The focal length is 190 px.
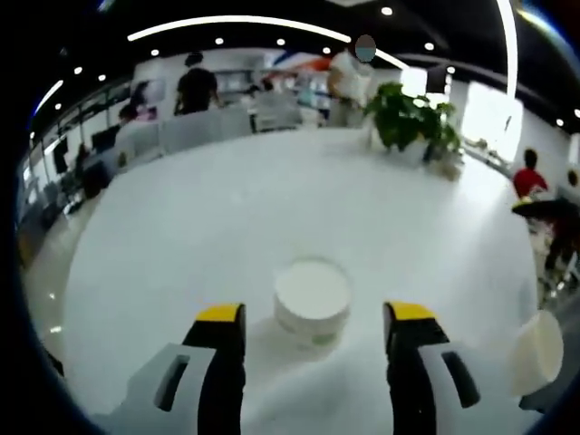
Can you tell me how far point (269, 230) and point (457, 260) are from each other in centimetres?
32.0

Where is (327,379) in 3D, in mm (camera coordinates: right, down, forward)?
(16, 141, 131)

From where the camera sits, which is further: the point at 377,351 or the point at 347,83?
the point at 347,83

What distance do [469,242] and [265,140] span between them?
2.725 feet

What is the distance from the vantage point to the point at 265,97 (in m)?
2.128

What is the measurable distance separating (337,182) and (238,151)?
1.353 ft

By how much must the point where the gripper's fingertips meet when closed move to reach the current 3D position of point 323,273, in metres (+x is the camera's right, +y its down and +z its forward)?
(0.012, -0.014, 0.012)

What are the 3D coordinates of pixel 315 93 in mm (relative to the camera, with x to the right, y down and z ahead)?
(138, -3226, 4055)

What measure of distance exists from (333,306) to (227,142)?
0.873 metres

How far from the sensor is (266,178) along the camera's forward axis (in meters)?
0.448

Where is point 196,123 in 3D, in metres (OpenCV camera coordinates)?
(-0.534, -0.463, 0.699)

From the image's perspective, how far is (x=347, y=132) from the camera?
3.511ft

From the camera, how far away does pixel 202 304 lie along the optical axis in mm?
181

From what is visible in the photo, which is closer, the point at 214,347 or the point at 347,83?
the point at 214,347

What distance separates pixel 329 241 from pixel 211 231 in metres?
0.188

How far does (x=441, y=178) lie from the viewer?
1.914ft

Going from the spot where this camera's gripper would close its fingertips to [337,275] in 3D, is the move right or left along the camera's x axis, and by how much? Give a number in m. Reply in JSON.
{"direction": "right", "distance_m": 0.022}

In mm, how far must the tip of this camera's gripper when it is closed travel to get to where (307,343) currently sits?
43

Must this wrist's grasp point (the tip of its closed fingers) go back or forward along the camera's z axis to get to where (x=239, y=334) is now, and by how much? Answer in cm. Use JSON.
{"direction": "back", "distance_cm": 4.4}

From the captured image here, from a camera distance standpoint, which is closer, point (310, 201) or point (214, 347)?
point (214, 347)

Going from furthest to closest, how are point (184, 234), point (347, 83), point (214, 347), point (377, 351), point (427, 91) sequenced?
point (427, 91) > point (347, 83) > point (184, 234) > point (377, 351) > point (214, 347)

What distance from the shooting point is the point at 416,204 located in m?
0.397

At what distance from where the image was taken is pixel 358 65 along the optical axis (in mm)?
1082

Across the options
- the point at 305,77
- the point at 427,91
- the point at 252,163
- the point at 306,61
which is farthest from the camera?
the point at 306,61

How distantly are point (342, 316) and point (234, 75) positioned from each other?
198.11 inches

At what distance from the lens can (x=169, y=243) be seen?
25.1 cm

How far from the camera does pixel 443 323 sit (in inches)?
6.64
